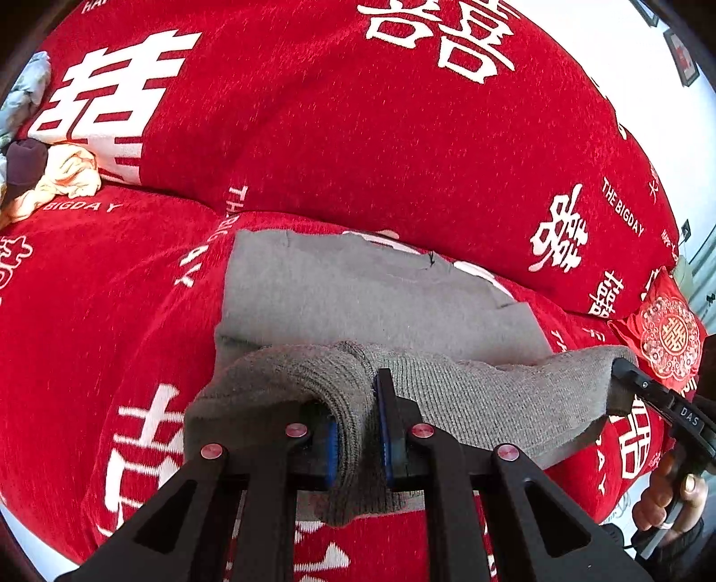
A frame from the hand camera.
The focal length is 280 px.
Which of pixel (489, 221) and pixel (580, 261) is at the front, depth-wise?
pixel (489, 221)
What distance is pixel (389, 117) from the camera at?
0.305 m
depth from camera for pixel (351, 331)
0.265 m
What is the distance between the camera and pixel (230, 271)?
0.258 m
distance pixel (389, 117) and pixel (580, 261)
0.509 m
